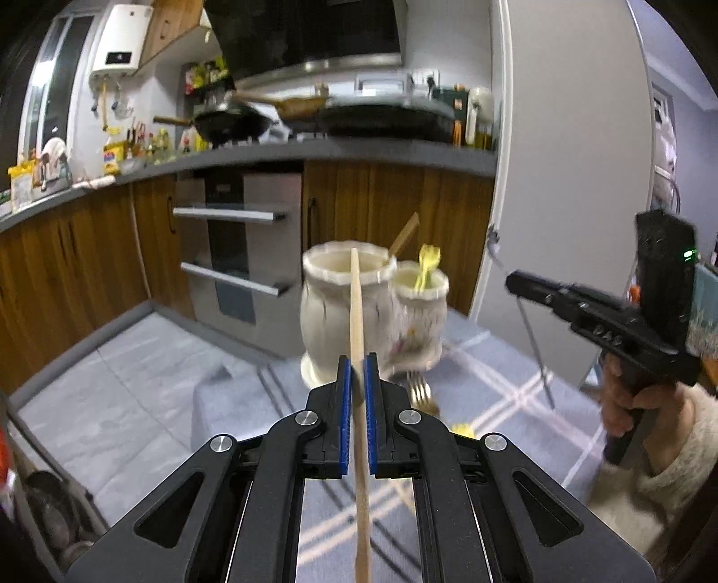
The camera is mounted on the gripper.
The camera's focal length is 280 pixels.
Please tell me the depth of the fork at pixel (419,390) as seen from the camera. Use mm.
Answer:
306
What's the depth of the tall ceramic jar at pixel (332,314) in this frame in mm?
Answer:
232
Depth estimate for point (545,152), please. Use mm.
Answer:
314
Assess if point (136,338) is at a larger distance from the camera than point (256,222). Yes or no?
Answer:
Yes
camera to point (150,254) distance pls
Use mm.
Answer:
1049
